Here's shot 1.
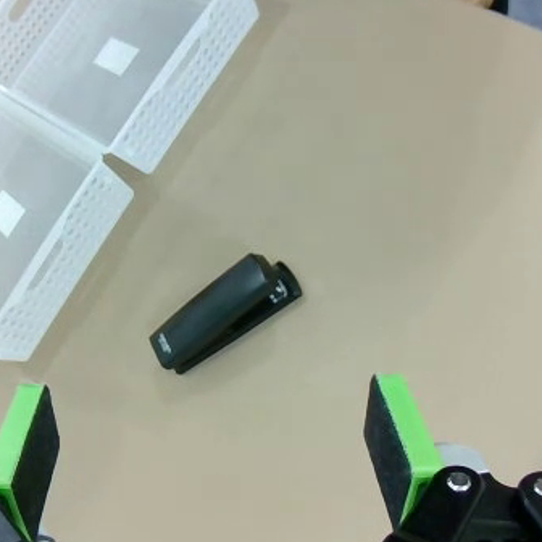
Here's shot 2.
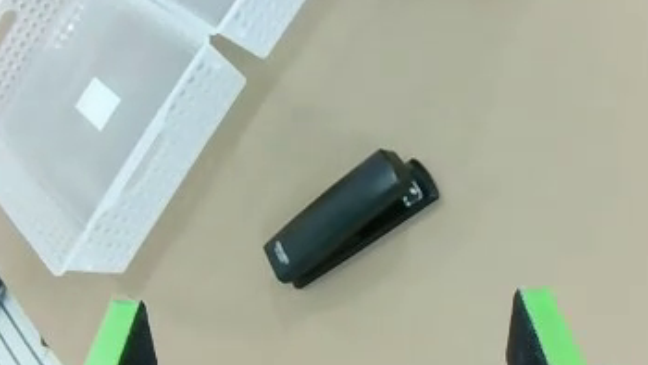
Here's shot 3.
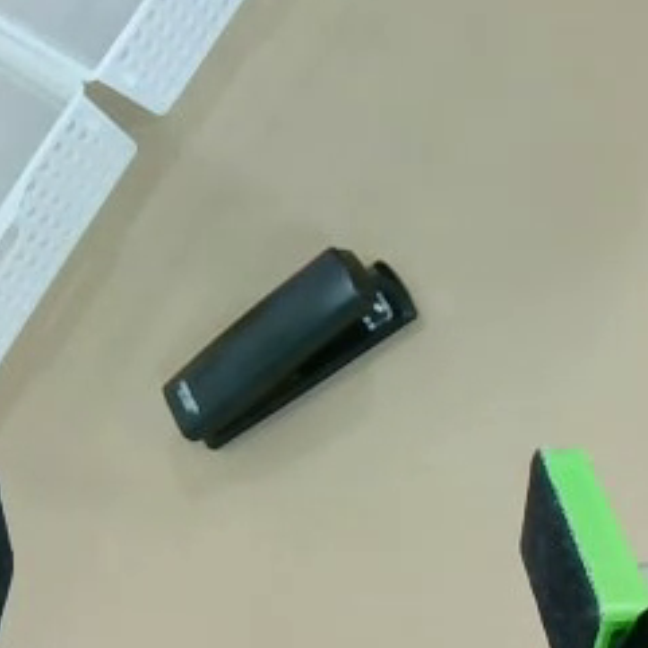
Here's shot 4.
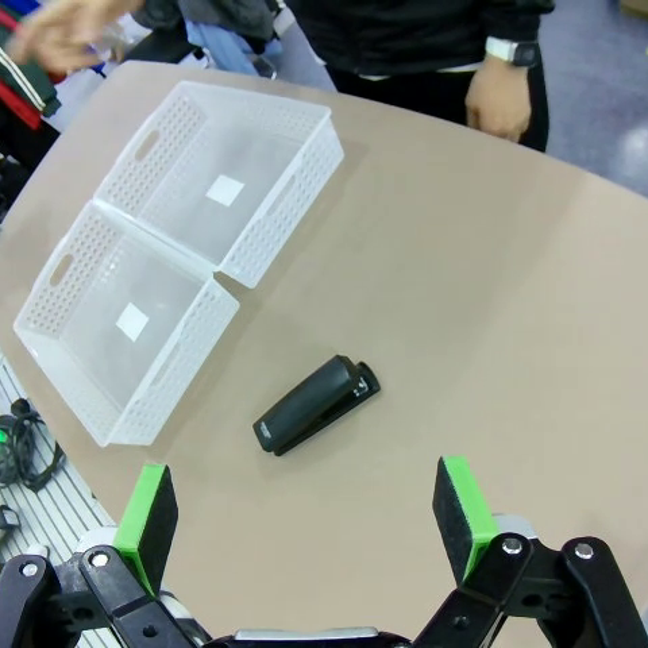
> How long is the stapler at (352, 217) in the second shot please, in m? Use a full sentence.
Judging from the image, the stapler at (352, 217) in the second shot is about 0.119m long.
